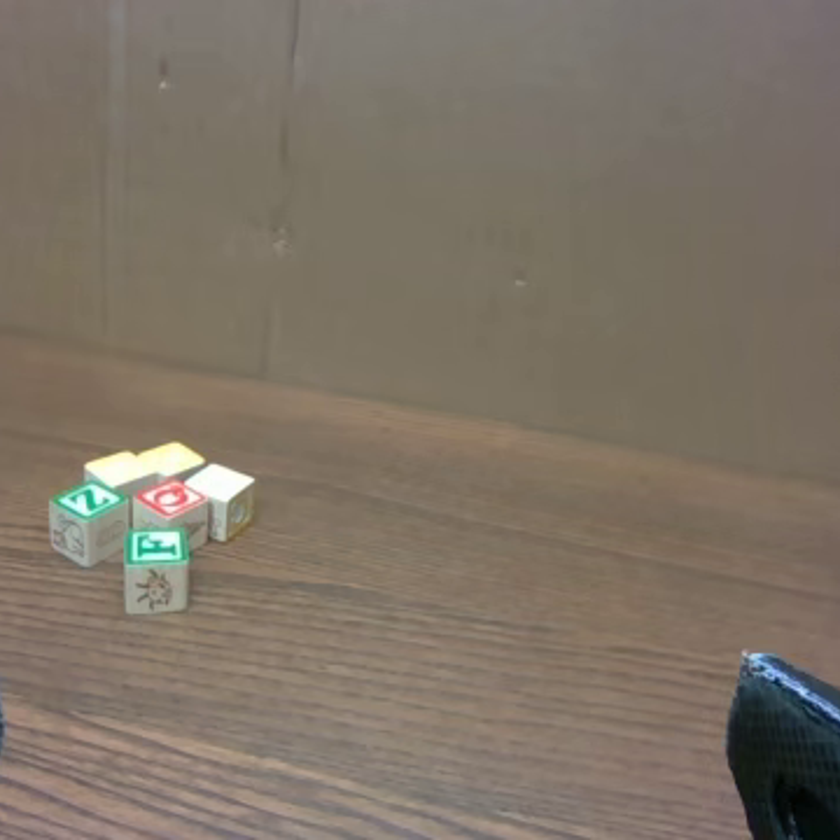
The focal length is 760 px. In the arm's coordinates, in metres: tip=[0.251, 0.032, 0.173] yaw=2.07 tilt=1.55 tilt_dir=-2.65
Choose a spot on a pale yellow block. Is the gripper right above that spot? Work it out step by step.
Pale yellow block: pixel (171, 458)
Where the gripper would land: below the picture
Error right in the picture ≈ -0.095 m
Error up in the picture ≈ 0.335 m
Picture right, in the arm's axes = (cos(yaw), sin(yaw)) = (cos(2.07), sin(2.07)) = (-0.479, 0.878)
Picture up, in the arm's axes = (-sin(yaw), cos(yaw)) = (-0.878, -0.479)
Move = error right × picture right + error up × picture up = -0.095 × (-0.479, 0.878) + 0.335 × (-0.878, -0.479) = (-0.249, -0.244) m
Goal = tip + move = (0.251, 0.032) + (-0.249, -0.244) = (0.002, -0.212) m
Distance to move = √((-0.249)² + (-0.244)²) = 0.349 m
Lined up (within 0.02 m)? 0.349 ≥ 0.02, so no
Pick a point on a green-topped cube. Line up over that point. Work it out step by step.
Green-topped cube: pixel (157, 563)
Where the gripper would land: below the picture
Error right in the picture ≈ -0.079 m
Error up in the picture ≈ 0.231 m
Picture right, in the arm's axes = (cos(yaw), sin(yaw)) = (cos(2.07), sin(2.07)) = (-0.479, 0.878)
Picture up, in the arm's axes = (-sin(yaw), cos(yaw)) = (-0.878, -0.479)
Move = error right × picture right + error up × picture up = -0.079 × (-0.479, 0.878) + 0.231 × (-0.878, -0.479) = (-0.165, -0.180) m
Goal = tip + move = (0.251, 0.032) + (-0.165, -0.180) = (0.086, -0.148) m
Distance to move = √((-0.165)² + (-0.180)²) = 0.244 m
Already lined up (within 0.02 m)? 0.244 ≥ 0.02, so no
